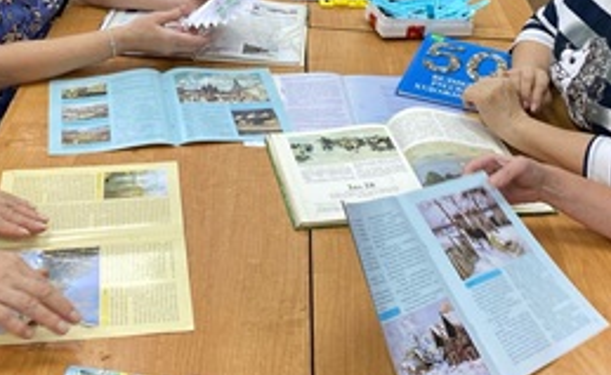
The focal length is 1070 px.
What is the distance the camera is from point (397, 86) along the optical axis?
5.76ft

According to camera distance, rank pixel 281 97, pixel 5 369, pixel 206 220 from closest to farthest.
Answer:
pixel 5 369, pixel 206 220, pixel 281 97

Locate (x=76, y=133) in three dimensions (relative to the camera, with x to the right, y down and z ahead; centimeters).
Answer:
(-33, -8, 157)

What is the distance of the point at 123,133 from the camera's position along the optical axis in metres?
1.57

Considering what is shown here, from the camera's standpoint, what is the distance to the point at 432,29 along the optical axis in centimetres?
198

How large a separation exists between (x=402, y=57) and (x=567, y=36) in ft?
0.96

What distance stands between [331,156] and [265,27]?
0.51 m

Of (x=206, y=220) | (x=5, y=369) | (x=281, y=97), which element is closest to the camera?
(x=5, y=369)

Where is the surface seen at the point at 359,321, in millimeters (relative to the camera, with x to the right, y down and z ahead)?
(62, 151, 1229)

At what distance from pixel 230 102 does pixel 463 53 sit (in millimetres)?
440

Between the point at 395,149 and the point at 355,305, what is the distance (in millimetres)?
352

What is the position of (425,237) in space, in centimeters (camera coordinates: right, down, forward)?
(14, 6, 128)

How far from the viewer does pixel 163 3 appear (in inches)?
79.8

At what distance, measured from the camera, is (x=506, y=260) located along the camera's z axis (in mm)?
1283

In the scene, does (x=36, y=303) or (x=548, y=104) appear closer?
(x=36, y=303)

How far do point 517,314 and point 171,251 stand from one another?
1.38ft

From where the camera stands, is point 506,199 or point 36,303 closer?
point 36,303

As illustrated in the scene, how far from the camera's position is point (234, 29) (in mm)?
1923

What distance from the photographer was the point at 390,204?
1320mm

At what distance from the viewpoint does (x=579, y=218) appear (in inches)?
56.0

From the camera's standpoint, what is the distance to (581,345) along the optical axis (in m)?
1.21

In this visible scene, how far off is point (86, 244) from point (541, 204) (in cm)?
61
